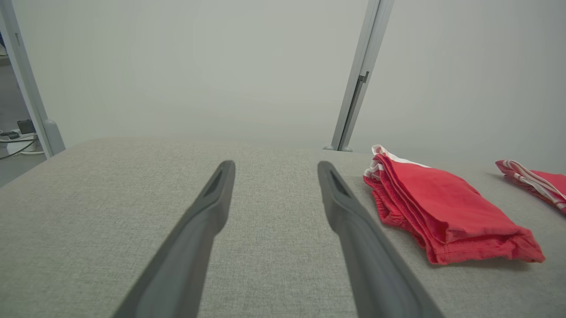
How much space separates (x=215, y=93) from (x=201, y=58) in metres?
0.11

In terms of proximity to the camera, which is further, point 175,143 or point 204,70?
point 204,70

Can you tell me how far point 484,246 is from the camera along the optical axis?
0.721 feet

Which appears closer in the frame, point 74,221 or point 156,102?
point 74,221

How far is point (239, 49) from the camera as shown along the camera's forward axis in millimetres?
626

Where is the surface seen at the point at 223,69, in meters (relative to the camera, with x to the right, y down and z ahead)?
(-0.178, -0.246, 0.650)

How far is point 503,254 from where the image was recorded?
0.698 ft

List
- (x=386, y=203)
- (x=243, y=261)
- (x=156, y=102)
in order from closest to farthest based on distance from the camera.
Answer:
(x=243, y=261)
(x=386, y=203)
(x=156, y=102)

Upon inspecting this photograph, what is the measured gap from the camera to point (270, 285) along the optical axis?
0.19 m

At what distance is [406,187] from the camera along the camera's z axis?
274 millimetres

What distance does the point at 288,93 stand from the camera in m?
0.69

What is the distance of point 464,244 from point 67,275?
382 millimetres

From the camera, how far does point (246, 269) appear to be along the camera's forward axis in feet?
0.66

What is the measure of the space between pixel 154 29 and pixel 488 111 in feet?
3.62

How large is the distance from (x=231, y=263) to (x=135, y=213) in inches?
5.14

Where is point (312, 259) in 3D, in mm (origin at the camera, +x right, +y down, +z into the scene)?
(31, 110, 217)

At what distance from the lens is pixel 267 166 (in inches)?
14.63

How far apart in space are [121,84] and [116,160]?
0.46 m

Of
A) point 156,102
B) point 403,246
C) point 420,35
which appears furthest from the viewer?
point 156,102

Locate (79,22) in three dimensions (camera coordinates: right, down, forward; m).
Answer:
(-0.577, -0.364, 0.583)

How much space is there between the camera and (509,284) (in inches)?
8.50

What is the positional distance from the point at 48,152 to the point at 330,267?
1.09 m
